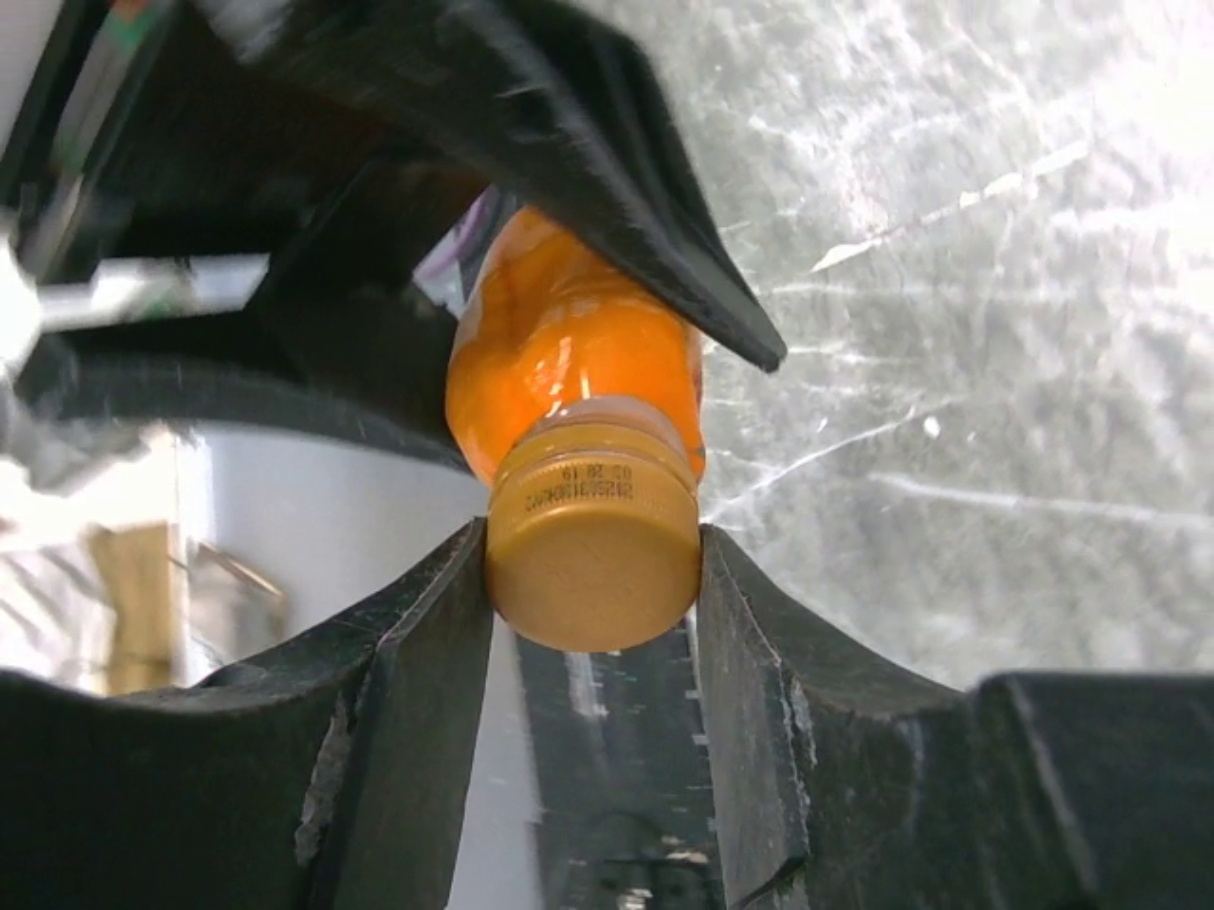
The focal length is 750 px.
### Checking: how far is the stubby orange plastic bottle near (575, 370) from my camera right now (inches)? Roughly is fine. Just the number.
6

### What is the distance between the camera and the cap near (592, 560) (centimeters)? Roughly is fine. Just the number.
13

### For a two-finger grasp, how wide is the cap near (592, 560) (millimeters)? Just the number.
36

